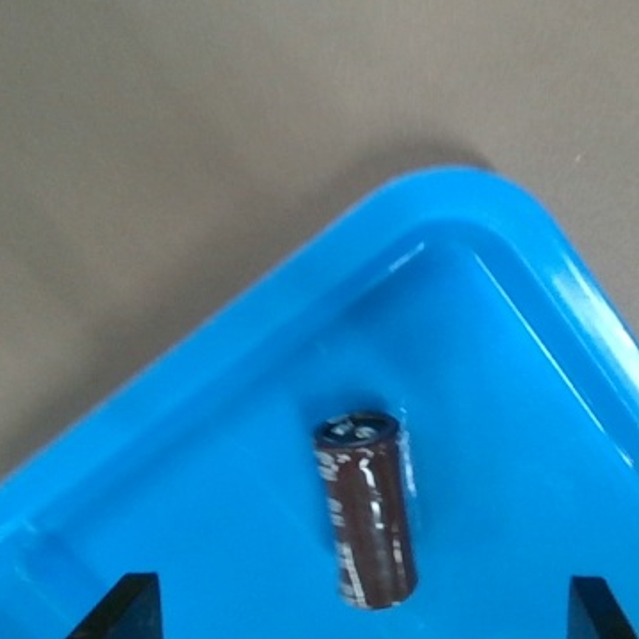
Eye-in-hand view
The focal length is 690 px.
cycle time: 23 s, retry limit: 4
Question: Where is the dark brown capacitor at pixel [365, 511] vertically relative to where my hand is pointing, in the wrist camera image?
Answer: 0.6 cm up

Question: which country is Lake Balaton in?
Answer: Hungary

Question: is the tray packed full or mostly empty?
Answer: Mostly empty

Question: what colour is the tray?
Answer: The tray is bright blue.

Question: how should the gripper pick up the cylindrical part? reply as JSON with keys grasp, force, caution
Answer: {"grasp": "close the jaws across the sides of the cylinder, near the middle", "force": "light", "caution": "don't crush it or scrape the sleeve, and keep the jaws clear of the tray floor"}

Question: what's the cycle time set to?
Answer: The cycle time is 23 s.

